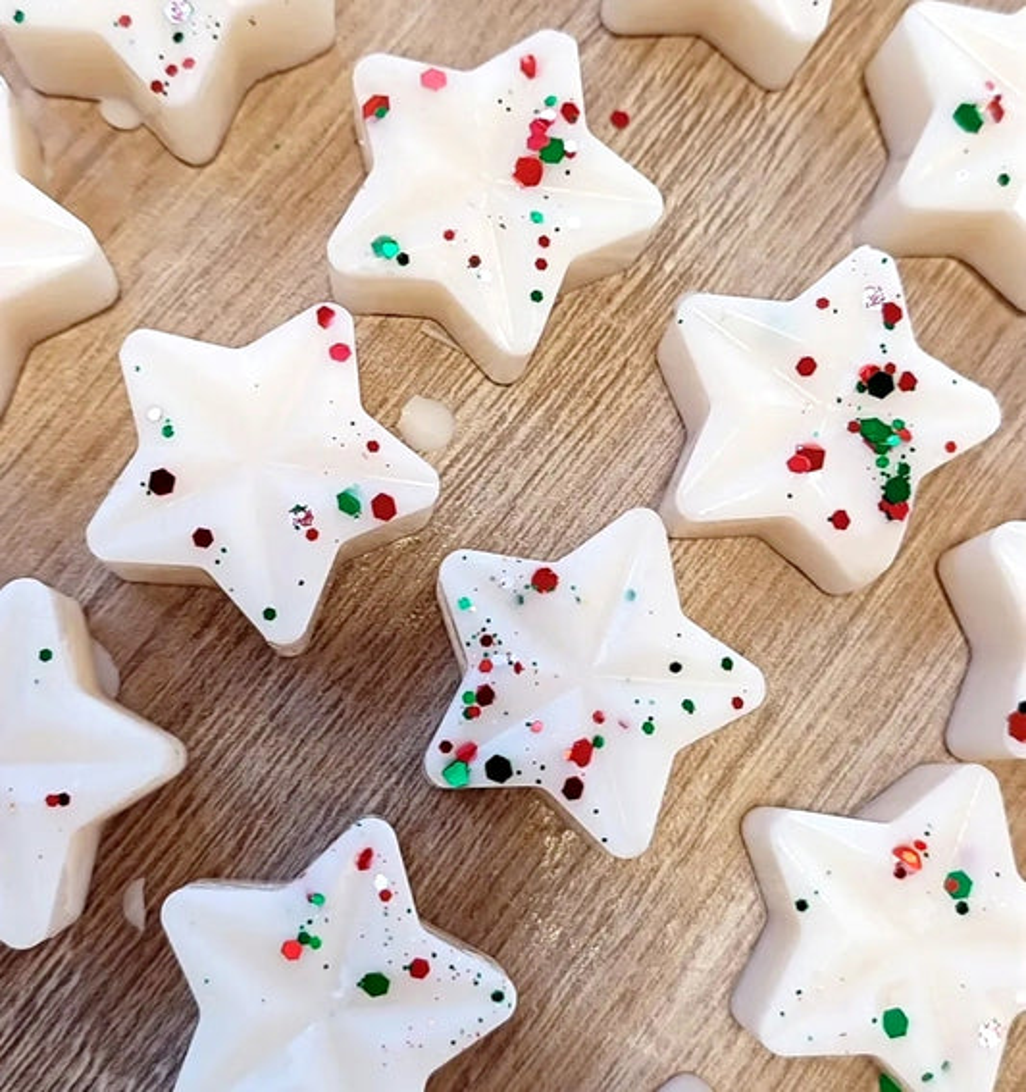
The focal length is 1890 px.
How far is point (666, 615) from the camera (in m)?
0.205
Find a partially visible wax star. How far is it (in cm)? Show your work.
Location: (486, 197)
Edges: (439, 320), (547, 31)
Span in the image = √((547 - 439)² + (320 - 31)²) = 309 px
Physical span ≈ 3.4 cm
Depth = focal length · physical span / span in the image = 1890 · 3.4 / 309 = 20.8 cm
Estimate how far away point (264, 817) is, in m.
0.206
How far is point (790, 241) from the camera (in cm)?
21.8
